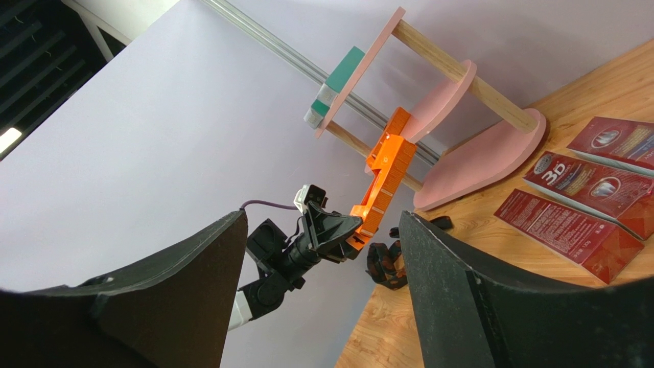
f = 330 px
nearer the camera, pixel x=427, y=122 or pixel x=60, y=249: pixel x=427, y=122
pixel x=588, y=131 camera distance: 17.9 in
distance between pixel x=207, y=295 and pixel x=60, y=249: 34.8 in
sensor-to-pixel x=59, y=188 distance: 31.1 in
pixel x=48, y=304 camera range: 1.8 in
